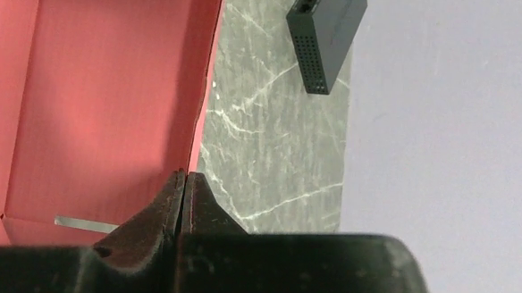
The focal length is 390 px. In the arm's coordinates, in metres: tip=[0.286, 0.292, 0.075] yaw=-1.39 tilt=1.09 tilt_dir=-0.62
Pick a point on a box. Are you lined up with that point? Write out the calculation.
Box: pixel (19, 31)
Going straight down, the gripper lands at: (149, 171)
Offset right in the picture ≈ -0.027 m
Offset up in the picture ≈ 0.057 m
Picture right, in the arm's axes = (cos(yaw), sin(yaw)) = (cos(-1.39), sin(-1.39)) = (0.180, -0.984)
Picture up, in the arm's axes = (-sin(yaw), cos(yaw)) = (0.984, 0.180)
Move = offset right · picture right + offset up · picture up = -0.027 · (0.180, -0.984) + 0.057 · (0.984, 0.180) = (0.051, 0.037) m
Goal = tip + move = (0.286, 0.292) + (0.051, 0.037) = (0.337, 0.329) m
Distance to move = √(0.051² + 0.037²) = 0.063 m
Lined up (within 0.02 m)? 0.063 ≥ 0.02, so no
